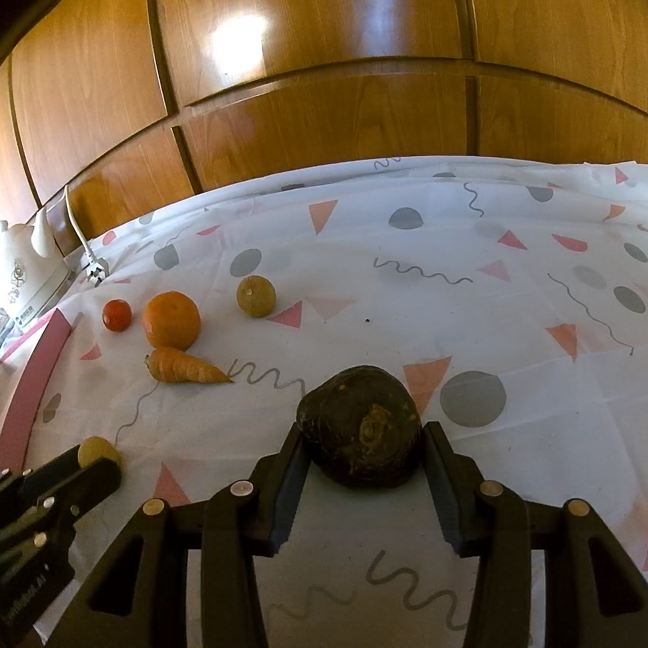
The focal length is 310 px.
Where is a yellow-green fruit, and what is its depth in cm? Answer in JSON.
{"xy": [253, 293], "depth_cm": 17.9}
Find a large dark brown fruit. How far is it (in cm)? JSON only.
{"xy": [359, 423], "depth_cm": 10.3}
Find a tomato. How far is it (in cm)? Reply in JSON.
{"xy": [115, 311], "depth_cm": 18.9}
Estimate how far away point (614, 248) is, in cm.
20.7
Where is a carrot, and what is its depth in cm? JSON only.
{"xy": [171, 365], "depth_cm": 14.8}
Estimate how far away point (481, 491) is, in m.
0.07
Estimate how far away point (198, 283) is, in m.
0.23
